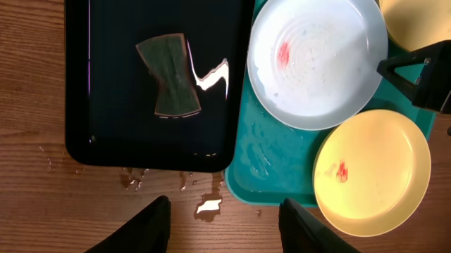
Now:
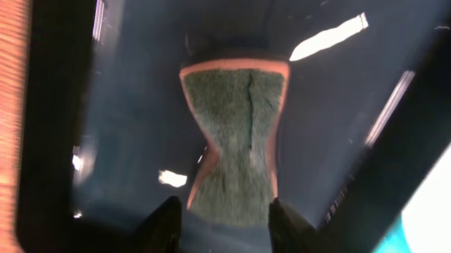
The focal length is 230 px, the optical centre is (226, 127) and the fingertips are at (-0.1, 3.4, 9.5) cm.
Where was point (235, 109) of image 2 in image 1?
[163, 54]
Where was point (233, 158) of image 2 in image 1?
[168, 77]
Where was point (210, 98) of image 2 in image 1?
[151, 50]
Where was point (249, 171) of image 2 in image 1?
[178, 84]
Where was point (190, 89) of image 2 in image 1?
[141, 51]
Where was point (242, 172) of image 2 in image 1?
[175, 85]
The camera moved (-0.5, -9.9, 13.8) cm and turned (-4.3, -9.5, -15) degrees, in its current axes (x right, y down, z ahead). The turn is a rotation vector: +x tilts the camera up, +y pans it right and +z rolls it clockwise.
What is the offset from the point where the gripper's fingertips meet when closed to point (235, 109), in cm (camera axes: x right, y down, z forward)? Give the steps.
Match in image 1: (163, 54)
Lens distortion: small
Without the rotation = (163, 54) rotated by (4.3, 9.5, 15) degrees = (224, 28)
Disparity in y = 28 - 109 = -81 px
Pixels from centre = 28 - 127 = -99 px
Depth = (focal length * move down - pixels from centre * move ahead) / disparity = (230 * (-9.9) - (-99) * 13.8) / (-81) = (-2277 - (-1366.2)) / (-81) = -910.8 / (-81) = 11.2 cm
Right of the camera = (x - centre x) * depth / focal length = (235 - 226) * 11.2 / 230 = 0.4 cm
Down from the camera = (y - centre y) * depth / focal length = (109 - 127) * 11.2 / 230 = -0.9 cm
From the fingertips = (right, down, depth) - fingertips = (0.4, -0.9, 11.2) - (-0.1, 3.4, 9.5) = (0.5, -4.3, 1.7) cm
Is that point where the fingertips would close? no
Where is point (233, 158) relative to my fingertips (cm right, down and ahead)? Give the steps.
Match in image 1: (168, 77)
Lens distortion: small
Without the rotation = (168, 77) rotated by (4.3, 9.5, 15) degrees = (223, 52)
Disparity in y = 52 - 158 = -106 px
Pixels from centre = 52 - 127 = -75 px
Depth = (focal length * move down - pixels from centre * move ahead) / disparity = (230 * (-9.9) - (-75) * 13.8) / (-106) = (-2277 - (-1035)) / (-106) = -1242 / (-106) = 11.7 cm
Right of the camera = (x - centre x) * depth / focal length = (233 - 226) * 11.7 / 230 = 0.4 cm
Down from the camera = (y - centre y) * depth / focal length = (158 - 127) * 11.7 / 230 = 1.6 cm
From the fingertips = (right, down, depth) - fingertips = (0.4, 1.6, 11.7) - (-0.1, 3.4, 9.5) = (0.5, -1.8, 2.2) cm
Is that point where the fingertips would close? no
